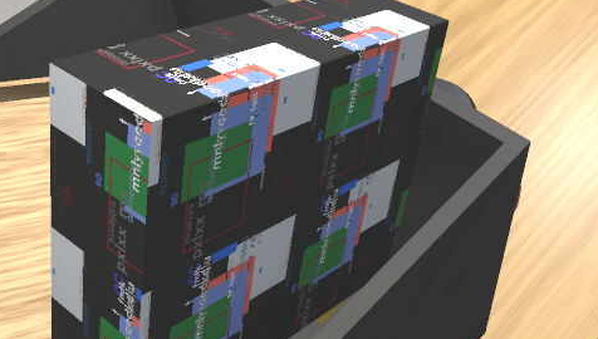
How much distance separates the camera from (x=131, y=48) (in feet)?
1.062

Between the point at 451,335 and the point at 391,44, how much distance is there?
22.0 cm

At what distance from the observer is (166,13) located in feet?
1.946

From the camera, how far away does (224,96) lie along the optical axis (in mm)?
298

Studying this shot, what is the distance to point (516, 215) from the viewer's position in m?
0.648

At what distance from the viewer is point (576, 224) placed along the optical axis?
64.0 centimetres

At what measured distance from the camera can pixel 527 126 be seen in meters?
0.702

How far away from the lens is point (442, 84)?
0.692m

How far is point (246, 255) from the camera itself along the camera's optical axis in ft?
1.174

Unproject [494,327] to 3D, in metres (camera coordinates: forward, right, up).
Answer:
(0.592, 0.142, -0.114)

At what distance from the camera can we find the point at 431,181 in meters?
0.491

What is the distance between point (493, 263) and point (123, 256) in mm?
262

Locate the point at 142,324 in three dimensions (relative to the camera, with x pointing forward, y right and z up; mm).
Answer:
(320, -62, -61)

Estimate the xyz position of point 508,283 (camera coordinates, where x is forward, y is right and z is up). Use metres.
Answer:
(0.613, 0.157, -0.085)
